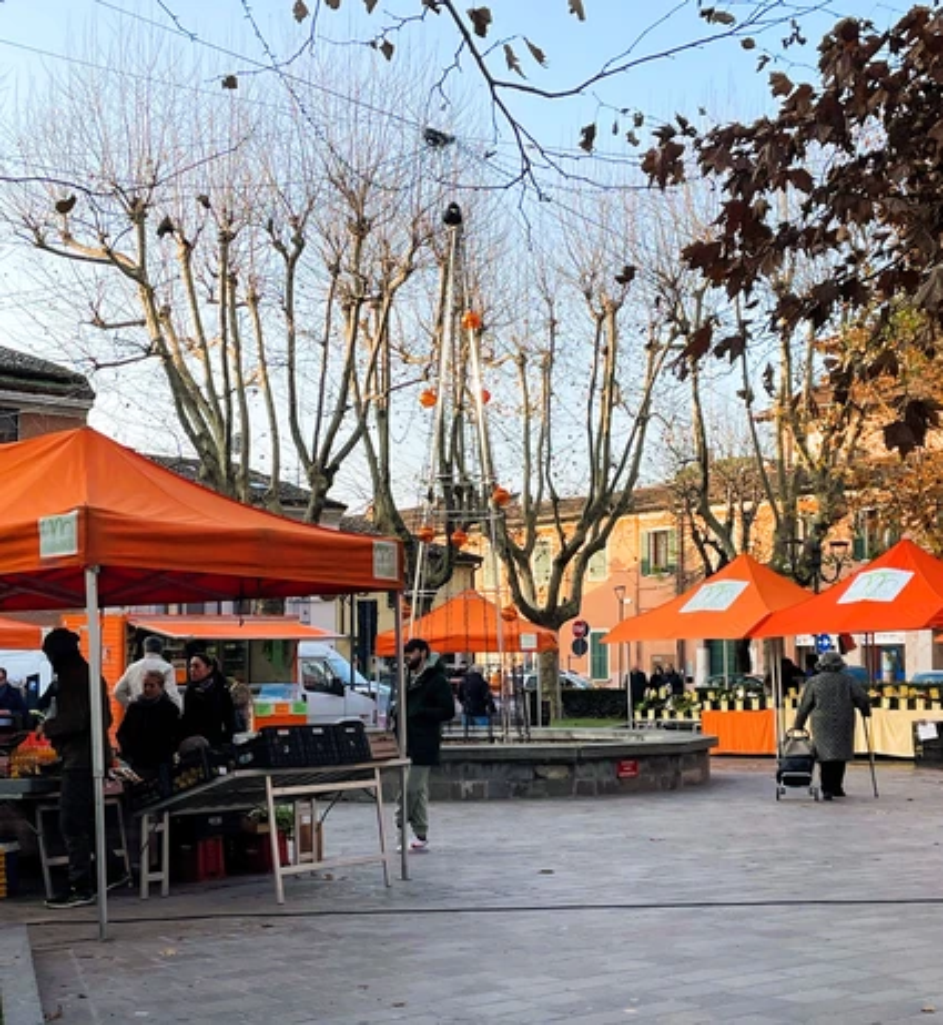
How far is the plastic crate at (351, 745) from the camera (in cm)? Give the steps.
Endpoints: (353, 721), (353, 764)
Real size: about 28.5 cm
Size in the image = 764 - 721 = 43 px
Focal length: about 1690 px
Depth = focal length * real size / size in the image = 1690 * 28.5 / 43 = 1120.1 cm
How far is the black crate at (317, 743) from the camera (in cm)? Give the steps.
Endpoints: (320, 725), (320, 766)
Real size: about 27.2 cm
Size in the image = 766 - 725 = 41 px
Depth = focal length * real size / size in the image = 1690 * 27.2 / 41 = 1121.2 cm
